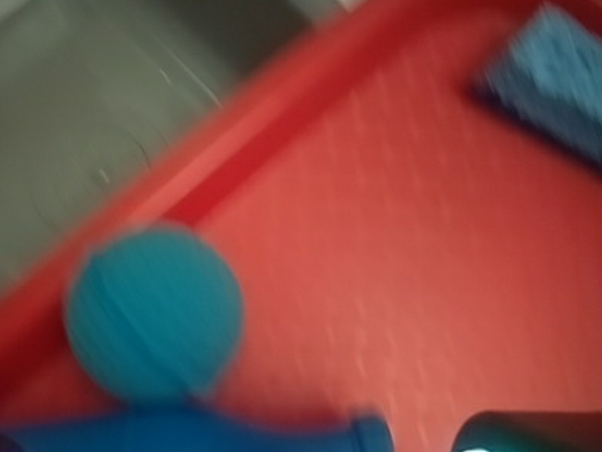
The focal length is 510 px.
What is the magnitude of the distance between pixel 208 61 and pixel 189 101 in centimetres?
1.6

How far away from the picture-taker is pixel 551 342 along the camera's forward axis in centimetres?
15.4

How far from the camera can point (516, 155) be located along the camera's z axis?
169 mm

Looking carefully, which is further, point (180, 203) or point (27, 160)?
point (27, 160)

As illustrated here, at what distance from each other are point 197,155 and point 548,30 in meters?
0.11

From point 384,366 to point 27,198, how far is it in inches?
5.35

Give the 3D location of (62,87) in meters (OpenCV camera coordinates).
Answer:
(-0.088, -0.053, 0.184)

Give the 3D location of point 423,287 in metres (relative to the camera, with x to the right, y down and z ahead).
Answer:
(0.035, 0.017, 0.151)

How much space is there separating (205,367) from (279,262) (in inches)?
1.88

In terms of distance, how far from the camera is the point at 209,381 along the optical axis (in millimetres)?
106

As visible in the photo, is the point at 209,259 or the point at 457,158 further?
the point at 457,158

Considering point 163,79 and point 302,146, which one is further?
point 163,79

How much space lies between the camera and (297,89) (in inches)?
5.87

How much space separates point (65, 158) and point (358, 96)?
105 mm

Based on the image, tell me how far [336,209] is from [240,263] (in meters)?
0.03

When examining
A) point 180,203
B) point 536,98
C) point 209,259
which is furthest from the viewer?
point 536,98

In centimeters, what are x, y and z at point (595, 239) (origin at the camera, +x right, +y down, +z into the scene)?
(9.0, 0.4, 16.6)

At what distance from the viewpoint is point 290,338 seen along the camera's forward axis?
140 mm

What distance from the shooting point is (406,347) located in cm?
14.5

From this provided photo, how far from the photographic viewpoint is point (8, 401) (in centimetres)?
11.7

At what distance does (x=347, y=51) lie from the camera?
0.16m

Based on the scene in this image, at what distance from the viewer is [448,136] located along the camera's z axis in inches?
6.55

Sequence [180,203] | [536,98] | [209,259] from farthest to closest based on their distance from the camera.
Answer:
[536,98] → [180,203] → [209,259]
